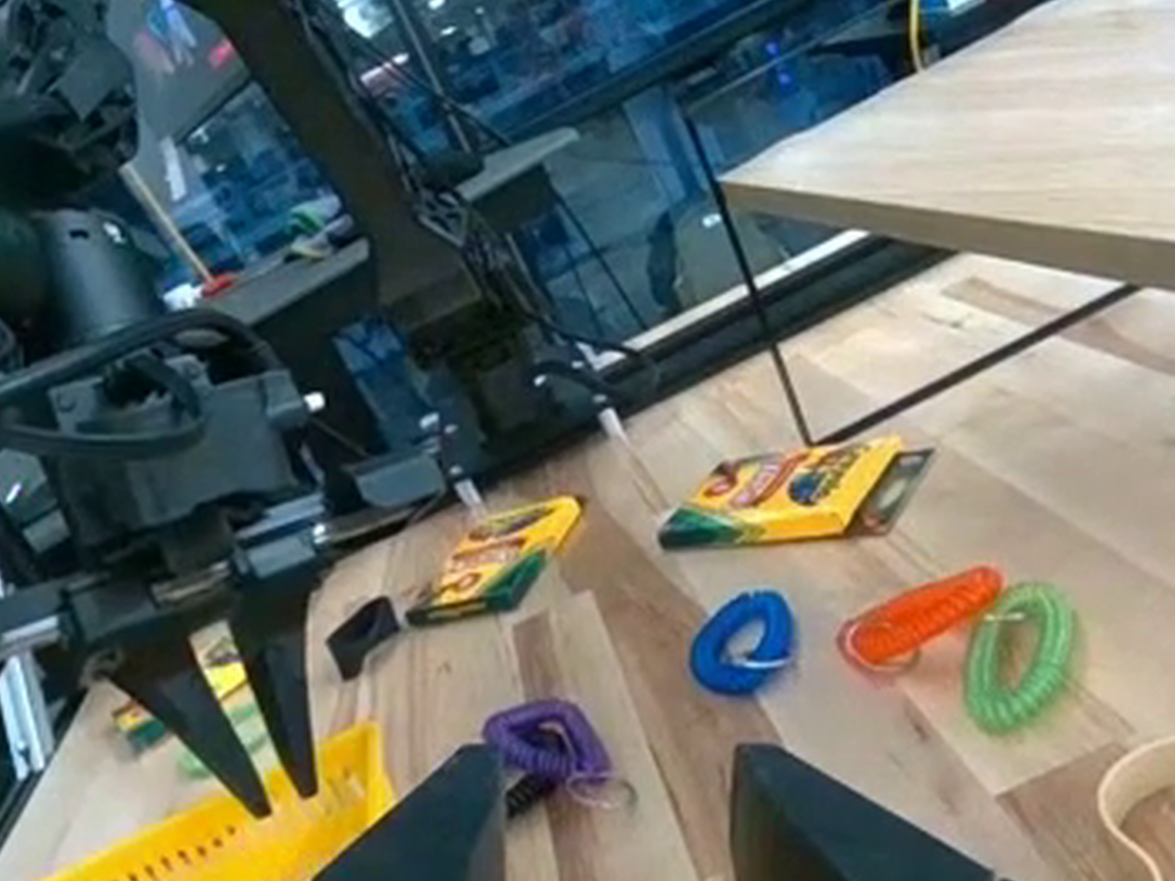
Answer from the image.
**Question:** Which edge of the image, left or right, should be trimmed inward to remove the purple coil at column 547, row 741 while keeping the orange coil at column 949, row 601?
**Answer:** left

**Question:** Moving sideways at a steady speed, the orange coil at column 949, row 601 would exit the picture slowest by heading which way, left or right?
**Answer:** left

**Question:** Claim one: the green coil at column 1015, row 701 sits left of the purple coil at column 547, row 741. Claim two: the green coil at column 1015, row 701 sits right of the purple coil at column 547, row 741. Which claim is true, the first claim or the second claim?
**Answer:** the second claim

